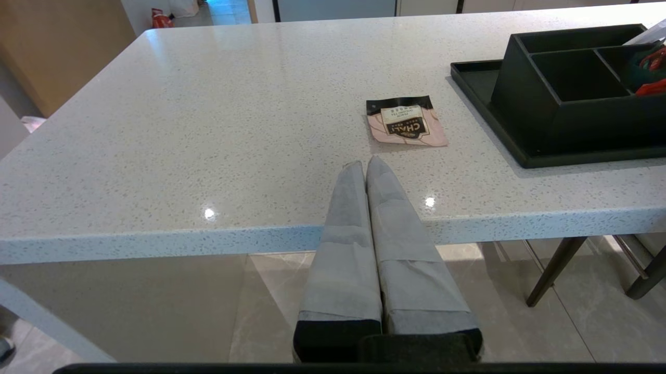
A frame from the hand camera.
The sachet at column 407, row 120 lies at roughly 43 cm from the camera.
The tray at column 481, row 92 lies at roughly 46 cm from the camera.
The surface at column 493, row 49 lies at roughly 58 cm from the camera.
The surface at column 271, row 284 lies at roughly 127 cm from the camera.
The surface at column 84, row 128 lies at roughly 45 cm from the camera.
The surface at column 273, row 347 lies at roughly 112 cm from the camera.
